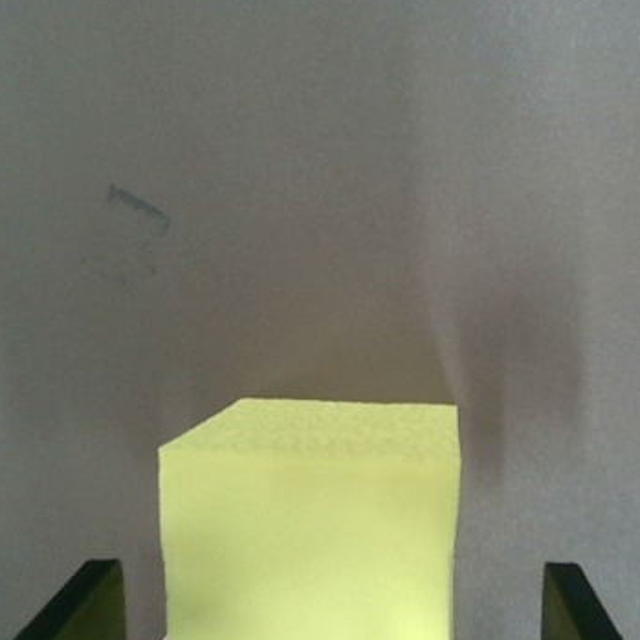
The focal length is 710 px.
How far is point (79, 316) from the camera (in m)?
0.200
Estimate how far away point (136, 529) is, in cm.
20.5
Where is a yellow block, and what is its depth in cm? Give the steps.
Position in the image: (308, 514)
Edge pixels: (166, 576), (450, 583)
Apparent size = sqrt((450 - 166)**2 + (583 - 576)**2) = 284 px
True size ~ 5.3 cm
Depth = focal length * true size / apparent size = 710 * 5.3 / 284 = 13.2 cm
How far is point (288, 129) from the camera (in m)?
0.190
